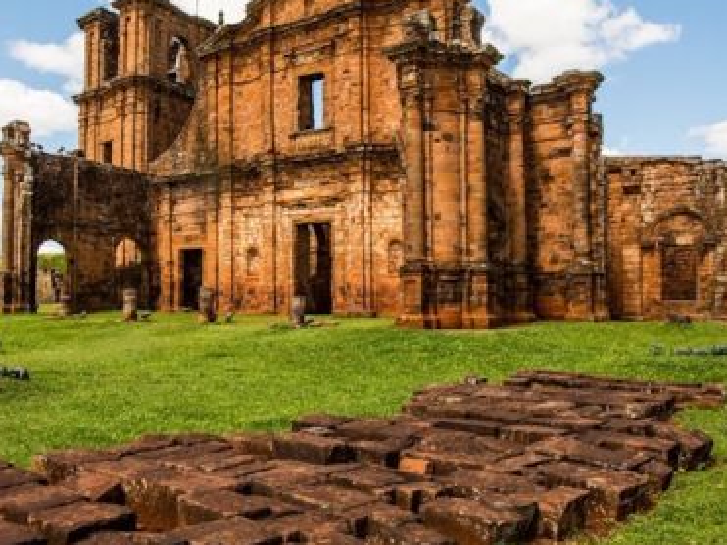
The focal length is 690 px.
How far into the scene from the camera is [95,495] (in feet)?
13.7

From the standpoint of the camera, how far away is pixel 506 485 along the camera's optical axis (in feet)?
14.4

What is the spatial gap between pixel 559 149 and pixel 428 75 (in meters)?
5.47

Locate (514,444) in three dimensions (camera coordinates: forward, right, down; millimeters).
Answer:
(5695, 1217, 1404)

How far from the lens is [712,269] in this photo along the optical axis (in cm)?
2119

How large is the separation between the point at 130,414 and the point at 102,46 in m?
30.9

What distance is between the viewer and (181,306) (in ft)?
88.3

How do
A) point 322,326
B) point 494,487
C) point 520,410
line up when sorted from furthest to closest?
1. point 322,326
2. point 520,410
3. point 494,487

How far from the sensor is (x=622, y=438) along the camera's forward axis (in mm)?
5691

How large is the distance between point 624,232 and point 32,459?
64.7 ft

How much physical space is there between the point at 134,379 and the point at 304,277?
13.9m

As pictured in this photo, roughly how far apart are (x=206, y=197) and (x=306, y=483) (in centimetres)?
2234

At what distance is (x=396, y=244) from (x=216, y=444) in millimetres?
16624

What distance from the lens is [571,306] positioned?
65.2ft

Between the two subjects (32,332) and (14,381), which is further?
(32,332)

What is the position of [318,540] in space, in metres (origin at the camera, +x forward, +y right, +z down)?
(3.32, -0.23, 1.30)

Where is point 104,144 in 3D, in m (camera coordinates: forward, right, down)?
(33.71, -12.82, -6.31)

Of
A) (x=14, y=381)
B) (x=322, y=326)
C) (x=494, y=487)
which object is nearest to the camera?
(x=494, y=487)

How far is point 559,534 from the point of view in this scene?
158 inches

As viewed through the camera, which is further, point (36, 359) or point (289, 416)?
point (36, 359)

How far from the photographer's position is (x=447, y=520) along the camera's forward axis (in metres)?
3.86

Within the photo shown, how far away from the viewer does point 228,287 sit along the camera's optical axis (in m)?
24.7

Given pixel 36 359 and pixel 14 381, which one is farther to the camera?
pixel 36 359
